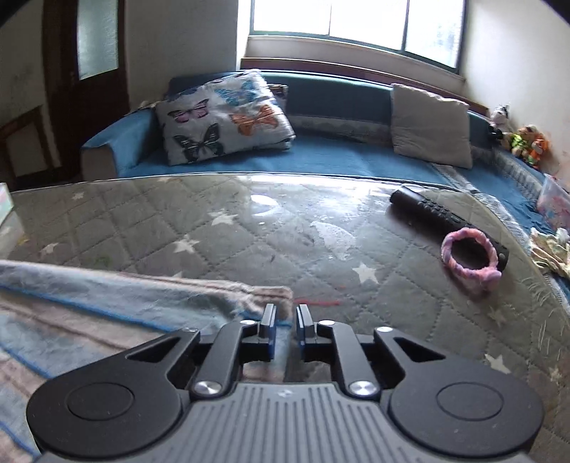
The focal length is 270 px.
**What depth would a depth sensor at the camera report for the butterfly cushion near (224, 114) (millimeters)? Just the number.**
1124

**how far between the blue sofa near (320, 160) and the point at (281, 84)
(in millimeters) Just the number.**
584

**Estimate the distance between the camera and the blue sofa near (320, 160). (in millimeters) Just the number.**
1196

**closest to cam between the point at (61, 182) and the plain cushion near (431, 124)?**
plain cushion near (431, 124)

